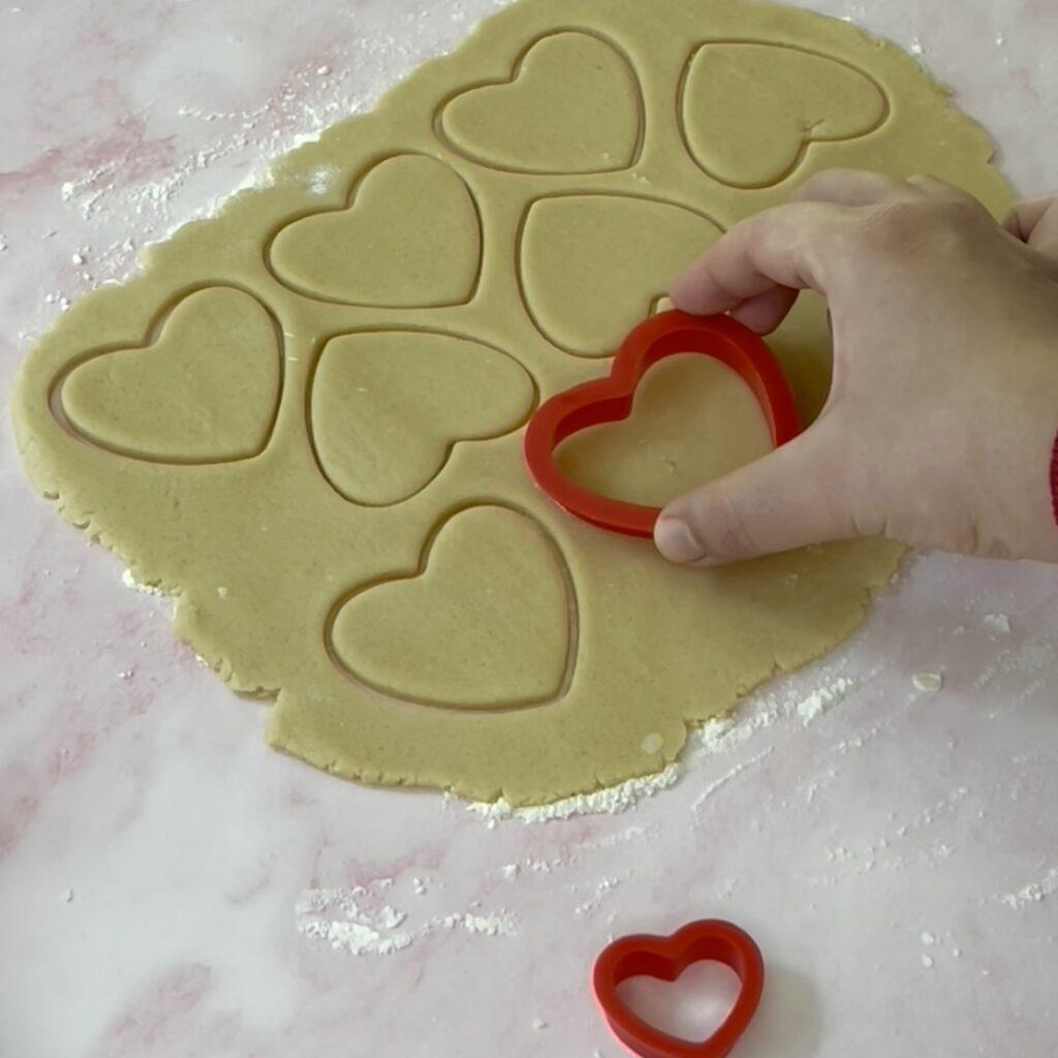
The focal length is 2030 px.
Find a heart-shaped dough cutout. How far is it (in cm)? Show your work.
Position in the image: (468, 618)
Opposite edges: (337, 660), (571, 584)
Apparent size = √((571 − 337)² + (660 − 584)²) = 246 px
Physical size ≈ 6.8 cm
Depth = focal length × physical size ÷ apparent size = 2030 × 6.8 ÷ 246 = 56.1 cm
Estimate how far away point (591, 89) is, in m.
0.666
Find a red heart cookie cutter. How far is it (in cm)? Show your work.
Position in the image: (620, 405)
Opposite edges: (533, 477), (759, 338)
Apparent size = √((759 − 533)² + (477 − 338)²) = 265 px
Physical size ≈ 7.7 cm
Depth = focal length × physical size ÷ apparent size = 2030 × 7.7 ÷ 265 = 59.0 cm
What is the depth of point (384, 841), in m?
0.544
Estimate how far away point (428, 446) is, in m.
0.588
